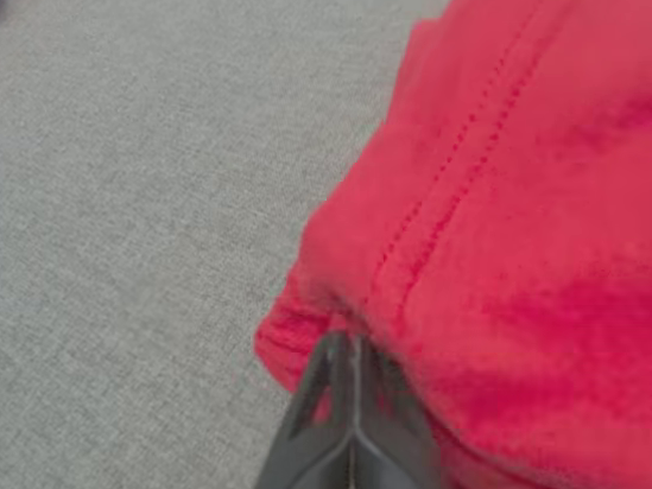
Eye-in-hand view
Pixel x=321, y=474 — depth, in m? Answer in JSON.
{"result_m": 0.070}

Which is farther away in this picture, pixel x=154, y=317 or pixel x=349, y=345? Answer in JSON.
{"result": "pixel x=154, y=317"}

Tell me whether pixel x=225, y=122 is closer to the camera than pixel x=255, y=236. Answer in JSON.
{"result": false}

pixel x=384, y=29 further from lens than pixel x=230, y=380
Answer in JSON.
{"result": true}

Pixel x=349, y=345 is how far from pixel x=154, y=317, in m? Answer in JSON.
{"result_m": 0.085}

